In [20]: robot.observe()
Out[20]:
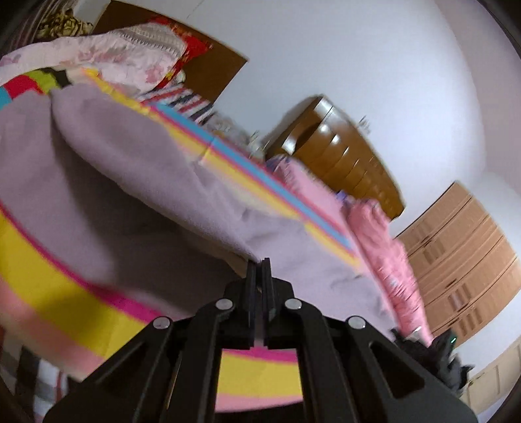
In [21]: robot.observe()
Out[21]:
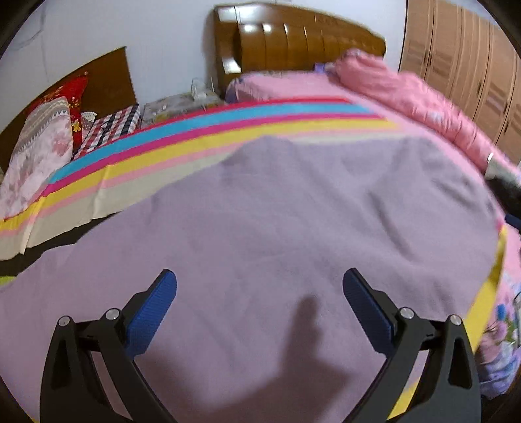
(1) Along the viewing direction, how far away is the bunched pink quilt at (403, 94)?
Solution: That's 0.73 meters.
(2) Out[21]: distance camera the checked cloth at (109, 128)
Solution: Its depth is about 0.81 meters.
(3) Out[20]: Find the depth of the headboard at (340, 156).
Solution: 1.60 meters.
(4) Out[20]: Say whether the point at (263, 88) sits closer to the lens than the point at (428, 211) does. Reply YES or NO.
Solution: YES.
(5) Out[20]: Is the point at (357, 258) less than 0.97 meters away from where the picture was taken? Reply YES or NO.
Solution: YES.
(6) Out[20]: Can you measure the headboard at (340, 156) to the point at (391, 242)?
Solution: I get 0.82 meters.
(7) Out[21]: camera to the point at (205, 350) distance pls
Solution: Estimated at 0.10 meters.
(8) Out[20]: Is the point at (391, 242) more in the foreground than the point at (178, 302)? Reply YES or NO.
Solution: NO.
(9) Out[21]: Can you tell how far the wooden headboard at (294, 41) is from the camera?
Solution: It's about 1.07 meters away.
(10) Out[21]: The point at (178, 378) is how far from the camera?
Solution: Somewhere near 0.08 meters.
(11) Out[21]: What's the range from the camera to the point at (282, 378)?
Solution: 0.08 meters.
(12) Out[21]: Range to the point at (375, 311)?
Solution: Somewhere near 0.07 meters.
